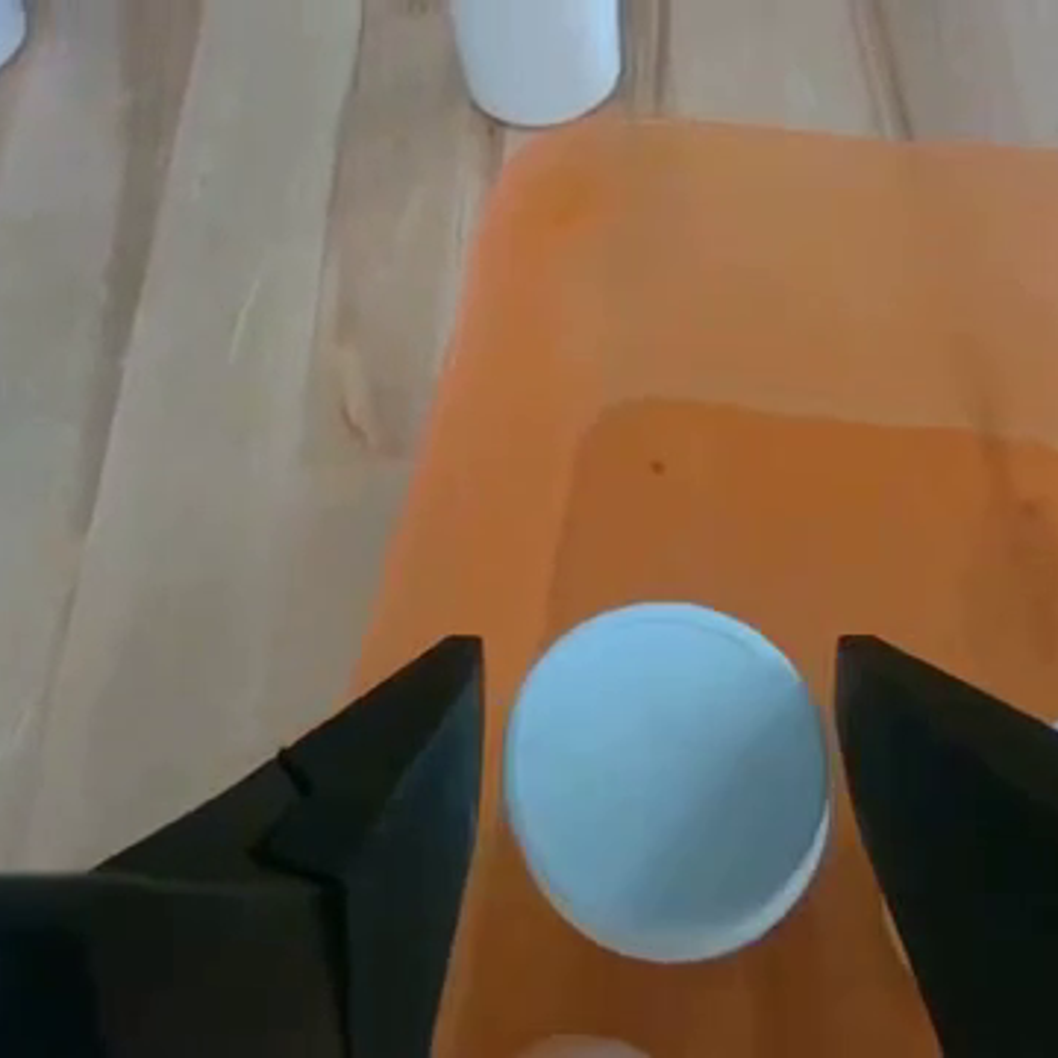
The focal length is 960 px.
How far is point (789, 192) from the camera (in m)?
0.159
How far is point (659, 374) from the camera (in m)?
0.205
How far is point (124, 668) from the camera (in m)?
0.189
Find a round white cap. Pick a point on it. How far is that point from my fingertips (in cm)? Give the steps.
Where the fingertips would meet: pixel (684, 691), depth: about 10.9 cm
Round white cap: pixel (665, 736), depth: about 10.5 cm
Ahead = object depth - fingertip depth = 10.5 - 10.9 = -0.4 cm
Right of the fingertips: about -0.2 cm
Down from the fingertips: about 0.4 cm
Distance = sqrt(ahead^2 + right^2 + down^2) = sqrt((-0.4)^2 + (-0.2)^2 + 0.4^2) = 0.6 cm
